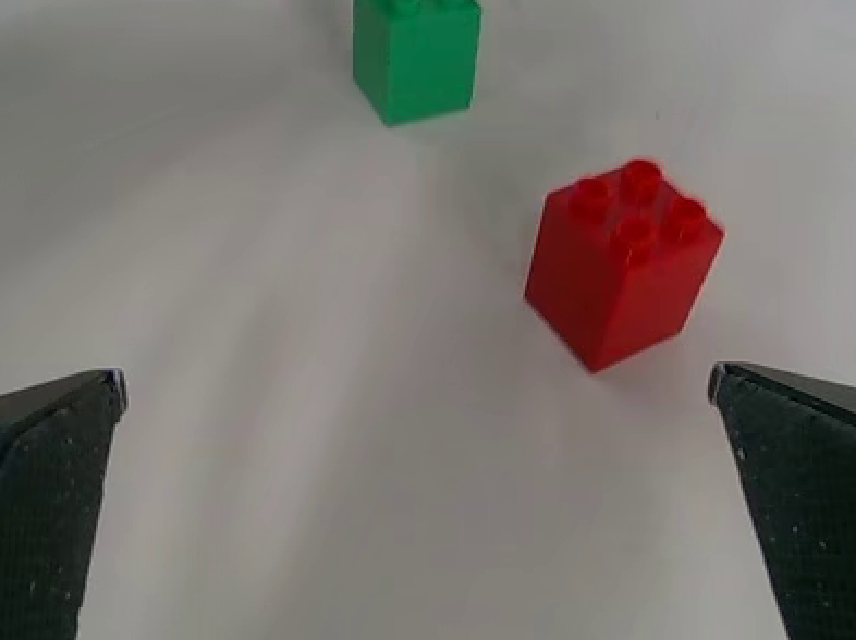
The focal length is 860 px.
Toward the green cube seen at (417, 14): must the red cube seen at (628, 247) shift left or right in the frame?
Answer:
left
Answer up or down. In the frame, which way is the red cube seen at (628, 247) from the green cube seen at (417, 14)?
Answer:
down
Estimate the width of the red cube seen at (628, 247): is it below 2.6 centimetres? Reply YES or NO.
Answer:
NO
